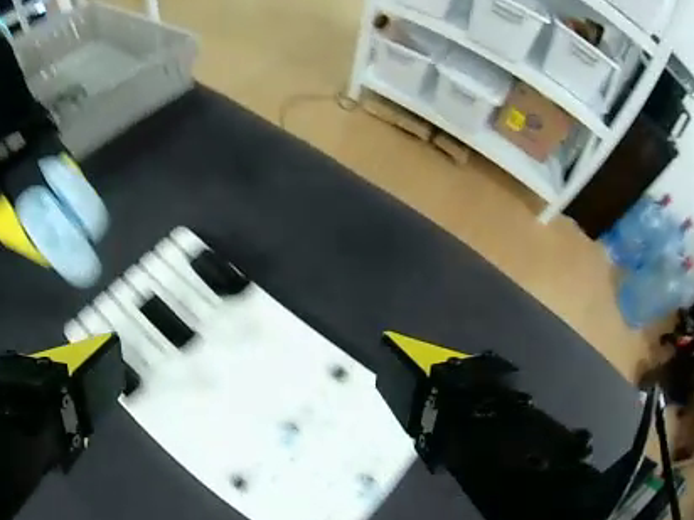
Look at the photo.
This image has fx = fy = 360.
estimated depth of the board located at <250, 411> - 258 mm.
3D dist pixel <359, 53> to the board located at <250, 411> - 1593 mm.
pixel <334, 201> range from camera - 380 mm.
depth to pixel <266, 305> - 302 mm.
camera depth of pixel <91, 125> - 316 mm.
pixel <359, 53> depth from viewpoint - 1440 mm.
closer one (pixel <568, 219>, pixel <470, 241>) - Pixel <470, 241>.
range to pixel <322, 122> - 1531 mm.
